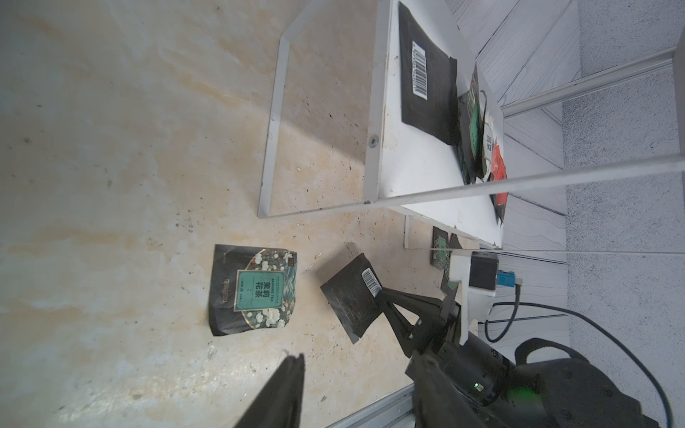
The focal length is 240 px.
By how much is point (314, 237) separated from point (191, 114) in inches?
6.76

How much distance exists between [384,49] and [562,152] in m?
0.813

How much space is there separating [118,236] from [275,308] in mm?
144

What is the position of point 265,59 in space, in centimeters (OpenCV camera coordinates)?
(-9.5, -17.5, 26.7)

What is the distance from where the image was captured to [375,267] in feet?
1.291

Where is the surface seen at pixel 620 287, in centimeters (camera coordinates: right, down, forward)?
(65.8, 13.6, 58.3)

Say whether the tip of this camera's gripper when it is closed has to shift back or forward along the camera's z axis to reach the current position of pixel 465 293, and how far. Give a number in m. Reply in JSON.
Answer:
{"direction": "forward", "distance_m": 0.147}

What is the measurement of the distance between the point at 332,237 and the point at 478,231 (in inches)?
7.02

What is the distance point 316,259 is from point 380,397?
0.253m

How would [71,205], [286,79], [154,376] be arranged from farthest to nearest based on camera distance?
1. [286,79]
2. [154,376]
3. [71,205]

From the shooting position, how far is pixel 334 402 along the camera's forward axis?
0.323m

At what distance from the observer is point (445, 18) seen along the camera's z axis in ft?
0.729

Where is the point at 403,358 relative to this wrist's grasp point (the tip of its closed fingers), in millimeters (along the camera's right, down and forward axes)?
(96, 176, 348)

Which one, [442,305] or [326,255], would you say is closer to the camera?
[442,305]

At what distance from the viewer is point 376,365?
0.387 meters

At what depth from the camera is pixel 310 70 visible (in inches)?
12.24

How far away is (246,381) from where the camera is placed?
9.57 inches

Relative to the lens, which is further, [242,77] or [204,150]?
[242,77]

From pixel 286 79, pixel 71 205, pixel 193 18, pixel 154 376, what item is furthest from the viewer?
pixel 286 79

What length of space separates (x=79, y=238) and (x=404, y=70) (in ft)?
0.824

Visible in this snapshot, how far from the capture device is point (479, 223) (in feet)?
0.892

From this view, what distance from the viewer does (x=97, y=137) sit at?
0.174 m

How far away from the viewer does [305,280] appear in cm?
29.7

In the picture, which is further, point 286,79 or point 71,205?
point 286,79

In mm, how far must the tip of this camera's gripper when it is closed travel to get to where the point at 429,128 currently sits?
165

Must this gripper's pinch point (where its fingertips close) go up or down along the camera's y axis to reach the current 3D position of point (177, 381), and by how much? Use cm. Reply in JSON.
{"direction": "down", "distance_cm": 7.2}

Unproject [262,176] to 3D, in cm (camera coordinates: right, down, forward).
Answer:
(-9.6, -5.1, 26.1)
